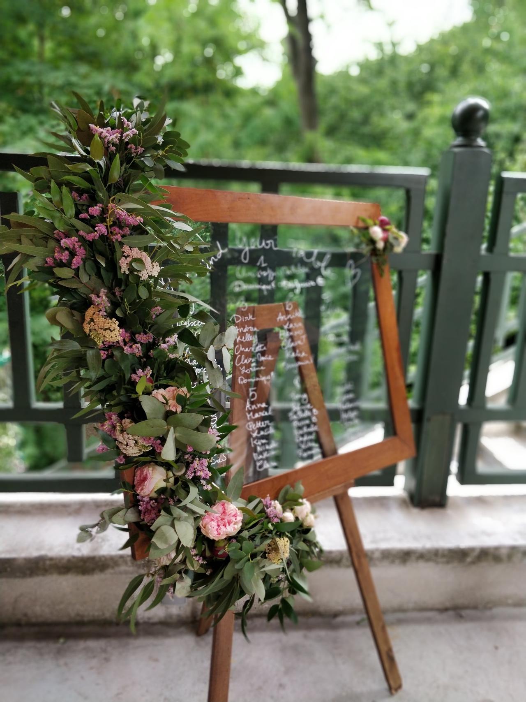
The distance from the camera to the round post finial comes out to 181cm.
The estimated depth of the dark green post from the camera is 189cm.
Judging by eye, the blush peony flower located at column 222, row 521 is 128cm from the camera.
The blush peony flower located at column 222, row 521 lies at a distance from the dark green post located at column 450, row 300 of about 93cm.
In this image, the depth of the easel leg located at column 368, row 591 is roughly 163cm.
